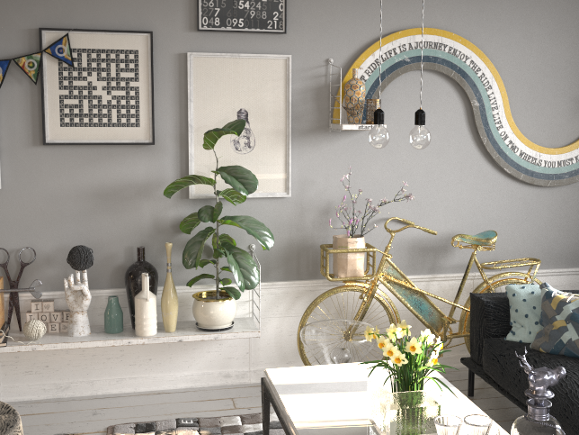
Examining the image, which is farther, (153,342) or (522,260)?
(522,260)

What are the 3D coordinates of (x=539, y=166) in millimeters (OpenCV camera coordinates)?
(1550, -317, 4846)

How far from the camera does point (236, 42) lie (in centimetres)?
443

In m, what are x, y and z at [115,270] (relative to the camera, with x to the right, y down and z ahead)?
(-0.96, 0.29, 4.47)

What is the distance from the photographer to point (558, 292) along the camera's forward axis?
4043 mm

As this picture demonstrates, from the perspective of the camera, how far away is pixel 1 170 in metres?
4.29

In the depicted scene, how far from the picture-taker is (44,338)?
425cm

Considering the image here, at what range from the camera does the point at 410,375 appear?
8.71 ft

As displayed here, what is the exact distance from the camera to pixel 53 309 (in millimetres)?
4333

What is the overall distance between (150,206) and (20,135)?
30.4 inches

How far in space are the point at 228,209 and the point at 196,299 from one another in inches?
21.5

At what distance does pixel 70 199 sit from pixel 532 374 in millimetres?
2912

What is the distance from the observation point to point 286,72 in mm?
4481

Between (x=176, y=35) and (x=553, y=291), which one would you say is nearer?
(x=553, y=291)

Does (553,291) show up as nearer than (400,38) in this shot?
Yes

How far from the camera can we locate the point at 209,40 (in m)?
4.40

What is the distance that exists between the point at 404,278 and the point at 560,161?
1265mm

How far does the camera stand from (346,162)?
4.64 m

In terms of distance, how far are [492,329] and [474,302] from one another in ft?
0.61

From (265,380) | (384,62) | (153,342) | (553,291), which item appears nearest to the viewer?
(265,380)

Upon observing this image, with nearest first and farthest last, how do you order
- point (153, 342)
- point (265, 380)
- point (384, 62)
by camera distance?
point (265, 380)
point (153, 342)
point (384, 62)

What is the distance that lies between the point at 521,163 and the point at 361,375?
2138 millimetres

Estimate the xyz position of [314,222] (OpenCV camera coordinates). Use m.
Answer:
(0.15, 0.03, 4.65)
